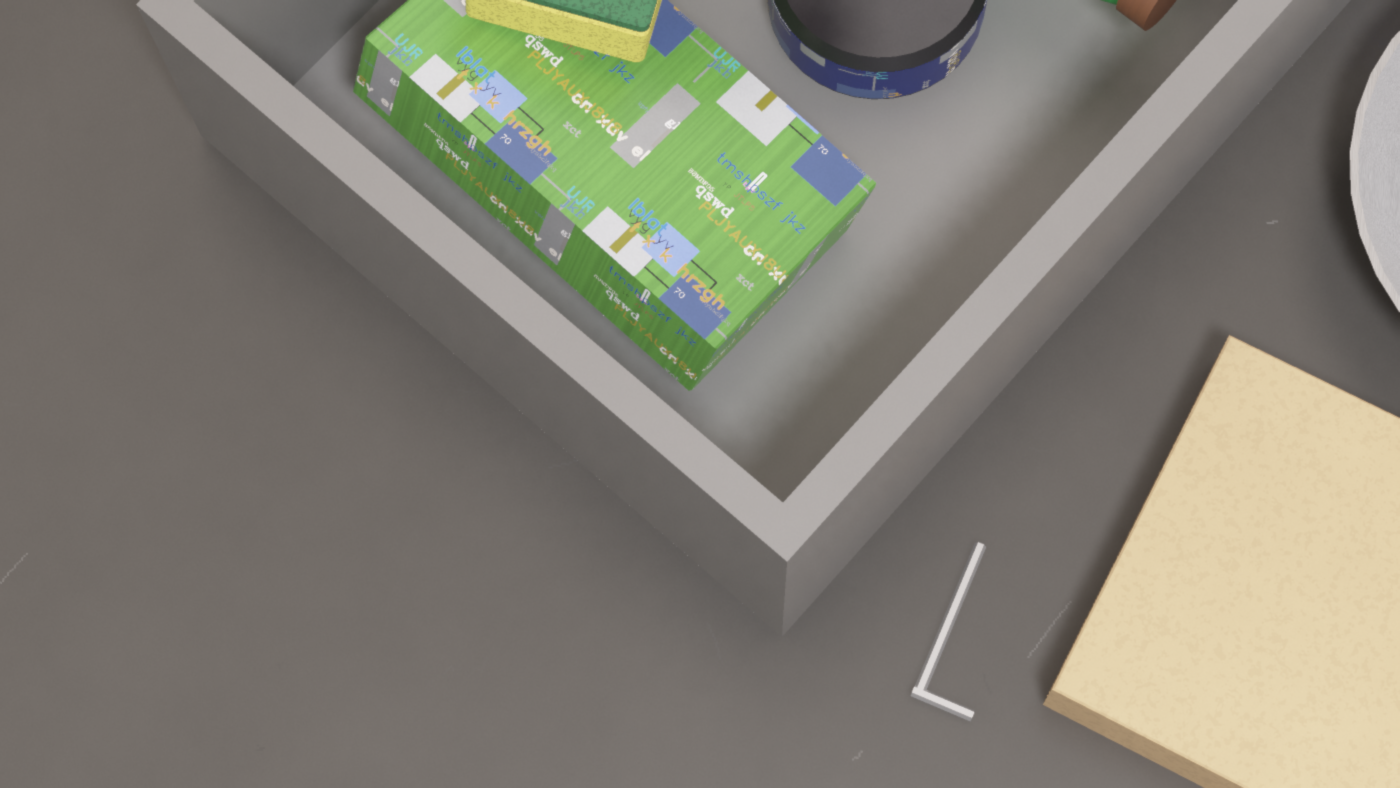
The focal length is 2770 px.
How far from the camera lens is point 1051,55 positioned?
3.533ft

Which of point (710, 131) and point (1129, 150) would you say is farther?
point (710, 131)

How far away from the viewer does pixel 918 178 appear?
3.487 feet

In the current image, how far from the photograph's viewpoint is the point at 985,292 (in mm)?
926

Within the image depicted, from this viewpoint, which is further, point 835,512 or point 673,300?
point 673,300

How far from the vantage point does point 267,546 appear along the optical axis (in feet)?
3.372

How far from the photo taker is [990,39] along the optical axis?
3.541 ft

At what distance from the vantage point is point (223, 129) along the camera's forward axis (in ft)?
3.377

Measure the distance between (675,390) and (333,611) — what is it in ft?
0.497

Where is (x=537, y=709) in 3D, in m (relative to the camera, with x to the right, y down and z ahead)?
(-0.059, 0.115, 1.009)

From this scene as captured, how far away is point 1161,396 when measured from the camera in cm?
104.0

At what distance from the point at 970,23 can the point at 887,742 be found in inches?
10.72

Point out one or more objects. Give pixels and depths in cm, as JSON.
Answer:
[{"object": "box", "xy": [623, 168], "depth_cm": 99.7}]

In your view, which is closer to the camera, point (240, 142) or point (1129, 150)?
point (1129, 150)

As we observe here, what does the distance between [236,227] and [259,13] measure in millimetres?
94

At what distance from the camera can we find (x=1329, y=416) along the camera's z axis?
100.4 cm

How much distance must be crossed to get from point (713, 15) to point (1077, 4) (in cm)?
14.3

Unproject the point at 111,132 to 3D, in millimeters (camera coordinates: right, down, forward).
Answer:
(-229, -102, 1076)
